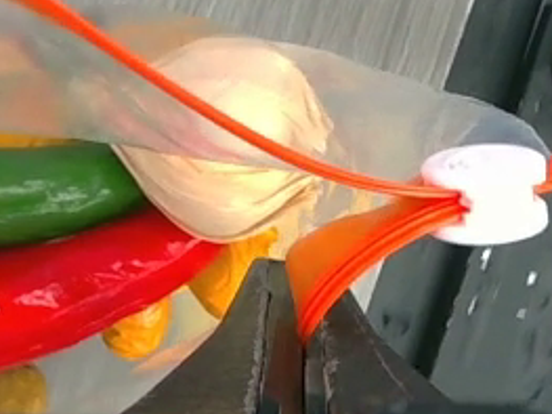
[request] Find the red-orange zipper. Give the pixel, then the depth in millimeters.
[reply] 368,242, 113 mm
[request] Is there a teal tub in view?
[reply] No
